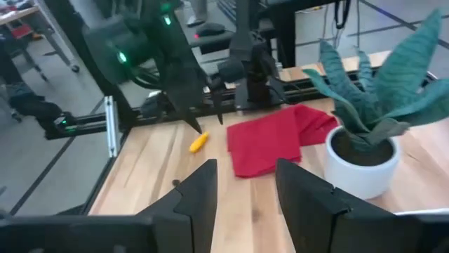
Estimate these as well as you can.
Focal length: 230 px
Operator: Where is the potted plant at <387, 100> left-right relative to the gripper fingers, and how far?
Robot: Right 20.7 centimetres
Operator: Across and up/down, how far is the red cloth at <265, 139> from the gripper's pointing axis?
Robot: Right 7.0 centimetres, down 12.9 centimetres
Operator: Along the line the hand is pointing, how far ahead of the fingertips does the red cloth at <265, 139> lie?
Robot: 32.9 centimetres
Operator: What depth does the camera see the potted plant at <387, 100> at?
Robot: 30.3 centimetres
